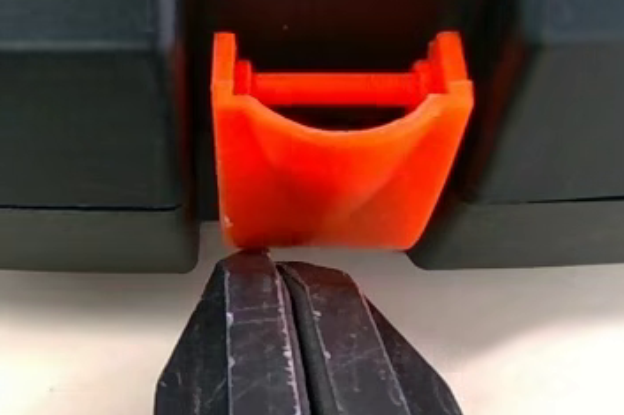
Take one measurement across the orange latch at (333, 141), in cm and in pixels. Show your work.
Physical size ≈ 2.5 cm
Opposite edges: (214, 141), (462, 141)
Size in the image = 462 - 214 = 248 px
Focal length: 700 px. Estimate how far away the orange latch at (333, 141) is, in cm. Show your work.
Depth = focal length · physical size / size in the image = 700 · 2.5 / 248 = 7.1 cm
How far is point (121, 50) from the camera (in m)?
0.064
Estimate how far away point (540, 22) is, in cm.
6.3
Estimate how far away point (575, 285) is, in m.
0.111
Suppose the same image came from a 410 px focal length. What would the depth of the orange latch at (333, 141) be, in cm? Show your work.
Depth = focal length · physical size / size in the image = 410 · 2.5 / 248 = 4.1 cm
